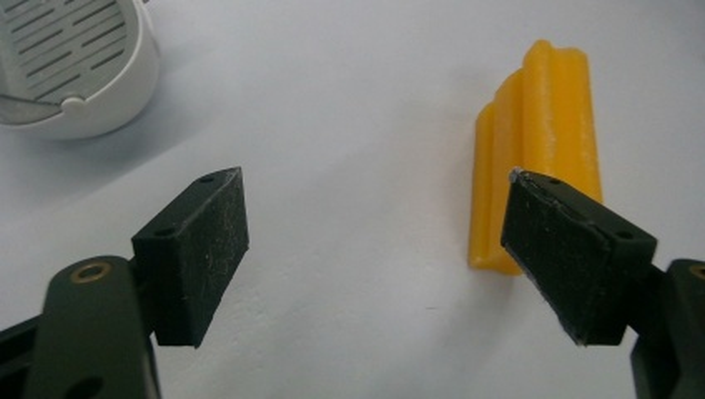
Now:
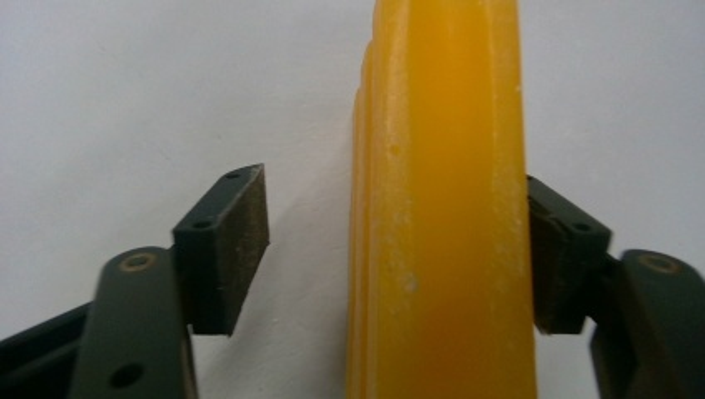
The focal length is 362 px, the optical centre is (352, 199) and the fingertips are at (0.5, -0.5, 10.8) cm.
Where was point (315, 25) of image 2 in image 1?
[457, 72]
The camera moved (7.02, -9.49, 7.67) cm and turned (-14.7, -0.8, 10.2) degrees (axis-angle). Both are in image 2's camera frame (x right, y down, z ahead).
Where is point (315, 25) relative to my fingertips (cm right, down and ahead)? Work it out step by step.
In image 1: (457, 72)
Lens distortion: small
Without the rotation = (457, 72) rotated by (14.7, 0.8, -10.2) degrees = (441, -67)
Parallax in x = 441 - 315 = 126 px
Pixels from centre = 441 - 352 = 89 px
Depth = (focal length * move right - pixels from centre * move ahead) / parallax = (362 * 7.02 - 89 * 7.67) / 126 = (2541.24 - 682.63) / 126 = 1858.61 / 126 = 14.8 cm
Right of the camera = (x - centre x) * depth / focal length = (315 - 352) * 14.8 / 362 = -1.5 cm
Down from the camera = (y - centre y) * depth / focal length = (25 - 199) * 14.8 / 362 = -7.1 cm
Offset = (right, down, depth) - fingertips = (-1.5, -7.1, 14.8) - (0.5, -0.5, 10.8) = (-2.0, -6.6, 4.0) cm
Between the fingers? no
